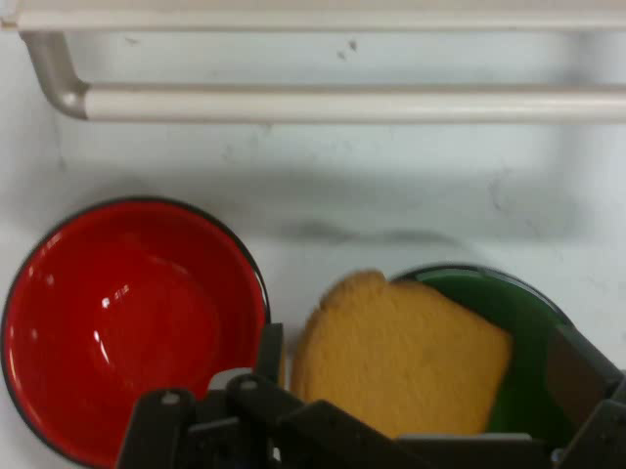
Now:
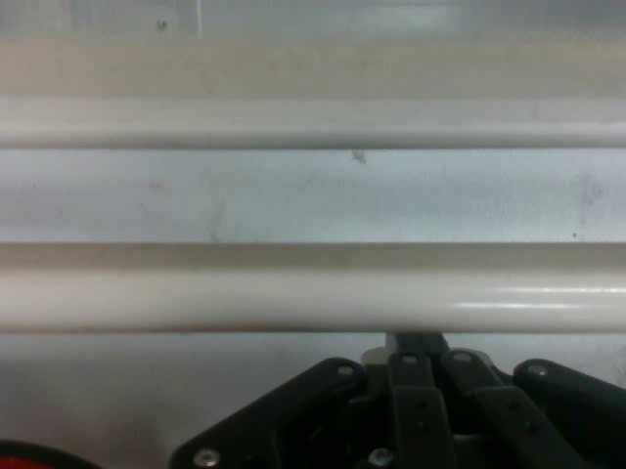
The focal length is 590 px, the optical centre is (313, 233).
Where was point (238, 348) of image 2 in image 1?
[263, 173]
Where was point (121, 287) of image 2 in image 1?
[219, 102]
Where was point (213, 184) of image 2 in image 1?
[247, 76]
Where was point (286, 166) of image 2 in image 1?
[292, 65]
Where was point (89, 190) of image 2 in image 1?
[170, 79]
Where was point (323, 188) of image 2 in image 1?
[315, 79]
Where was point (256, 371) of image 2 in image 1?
[274, 186]
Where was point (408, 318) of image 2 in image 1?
[342, 116]
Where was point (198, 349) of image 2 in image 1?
[240, 173]
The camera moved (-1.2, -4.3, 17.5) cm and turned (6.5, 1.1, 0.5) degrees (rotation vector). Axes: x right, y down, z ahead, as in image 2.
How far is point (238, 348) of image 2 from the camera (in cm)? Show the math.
Same point in image 1: (263, 173)
Lens distortion: small
Corrected for the turn = (263, 173) rotated by (-6.5, -1.1, -0.5) degrees = (252, 241)
Disparity in y = 241 - 348 = -107 px
Pixels from centre = 241 - 233 = 8 px
Depth = (focal length * move down - pixels from centre * move ahead) / disparity = (590 * (-4.3) - 8 * 17.5) / (-107) = (-2537 - 140) / (-107) = -2677 / (-107) = 25.0 cm
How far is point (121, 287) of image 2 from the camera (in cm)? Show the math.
Same point in image 1: (219, 102)
Lens distortion: small
Corrected for the turn = (219, 102) rotated by (-6.5, -1.1, -0.5) degrees = (208, 171)
Disparity in y = 171 - 287 = -116 px
Pixels from centre = 171 - 233 = -62 px
Depth = (focal length * move down - pixels from centre * move ahead) / disparity = (590 * (-4.3) - (-62) * 17.5) / (-116) = (-2537 - (-1085)) / (-116) = -1452 / (-116) = 12.5 cm
